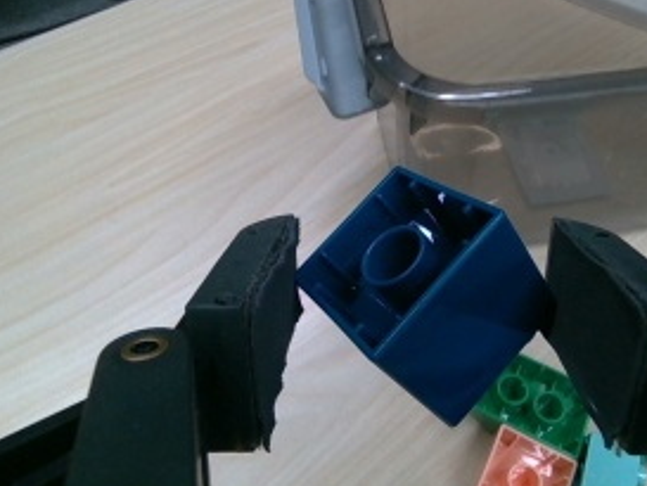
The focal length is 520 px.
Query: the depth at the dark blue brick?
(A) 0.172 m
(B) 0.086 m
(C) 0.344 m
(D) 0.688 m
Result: (B)
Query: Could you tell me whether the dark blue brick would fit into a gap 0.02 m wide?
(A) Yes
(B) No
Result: (B)
